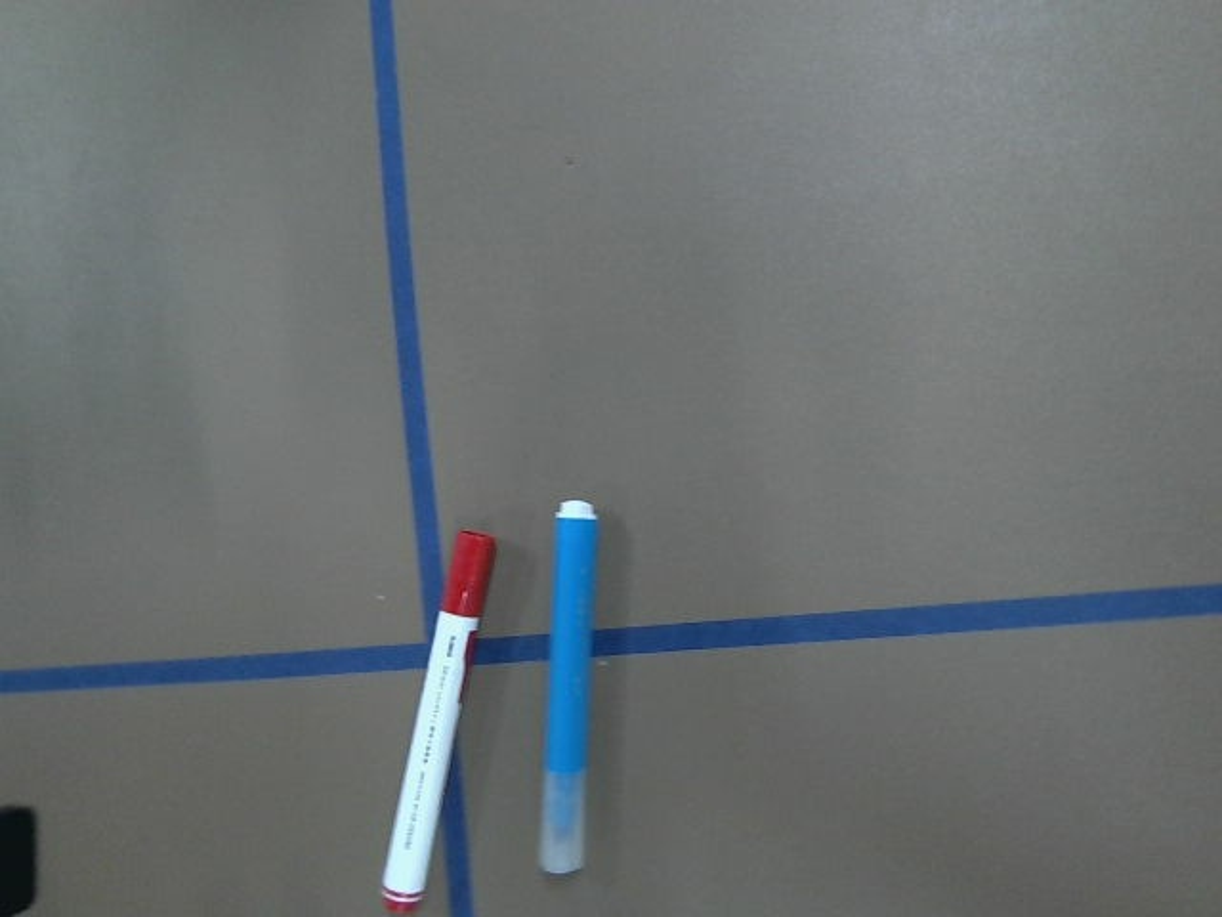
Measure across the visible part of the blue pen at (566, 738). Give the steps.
Real size ≈ 13.4 cm
Edges: (561, 872), (577, 500)
Size in pixels = √((577 − 561)² + (872 − 500)²) = 372 px
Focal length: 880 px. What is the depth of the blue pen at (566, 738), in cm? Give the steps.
Depth = focal length × real size ÷ size in pixels = 880 × 13.4 ÷ 372 = 31.7 cm
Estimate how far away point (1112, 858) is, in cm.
29.0
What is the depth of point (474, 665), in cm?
34.1
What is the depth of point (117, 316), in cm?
38.5
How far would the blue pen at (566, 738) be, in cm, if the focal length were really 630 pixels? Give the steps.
Depth = focal length × real size ÷ size in pixels = 630 × 13.4 ÷ 372 = 22.7 cm
